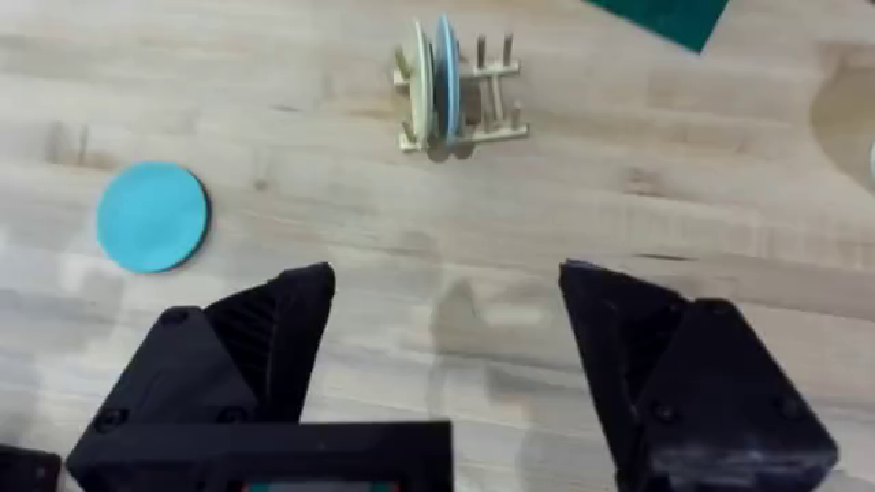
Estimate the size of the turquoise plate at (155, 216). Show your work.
True size: about 12.1 cm
Edge pixels: (97, 217), (211, 217)
Size in pixels = 211 - 97 = 114 px
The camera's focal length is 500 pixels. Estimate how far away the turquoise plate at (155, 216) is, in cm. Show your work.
Depth = focal length * true size / size in pixels = 500 * 12.1 / 114 = 53.1 cm
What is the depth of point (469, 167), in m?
0.503
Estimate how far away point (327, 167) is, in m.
0.512
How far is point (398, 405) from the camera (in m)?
0.479
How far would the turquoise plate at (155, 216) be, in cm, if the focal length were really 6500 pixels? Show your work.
Depth = focal length * true size / size in pixels = 6500 * 12.1 / 114 = 689.9 cm
